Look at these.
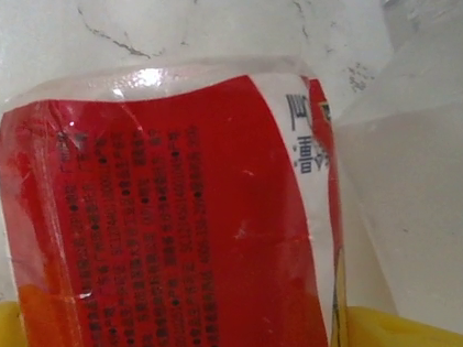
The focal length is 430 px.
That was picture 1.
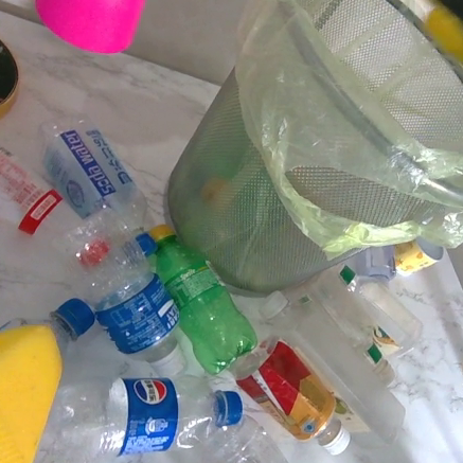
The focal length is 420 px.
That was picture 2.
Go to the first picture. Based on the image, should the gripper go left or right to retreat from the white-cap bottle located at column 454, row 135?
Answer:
left
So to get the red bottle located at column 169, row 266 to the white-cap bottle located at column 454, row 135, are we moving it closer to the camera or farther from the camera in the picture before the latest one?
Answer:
farther
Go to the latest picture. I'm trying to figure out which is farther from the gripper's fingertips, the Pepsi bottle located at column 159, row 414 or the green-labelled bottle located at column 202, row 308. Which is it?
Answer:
the green-labelled bottle
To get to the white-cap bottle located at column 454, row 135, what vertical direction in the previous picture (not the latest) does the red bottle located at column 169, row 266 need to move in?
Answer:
up
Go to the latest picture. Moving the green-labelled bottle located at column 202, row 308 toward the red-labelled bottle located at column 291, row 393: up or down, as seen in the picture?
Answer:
down
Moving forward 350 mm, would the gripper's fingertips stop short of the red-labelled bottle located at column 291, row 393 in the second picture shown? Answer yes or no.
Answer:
no
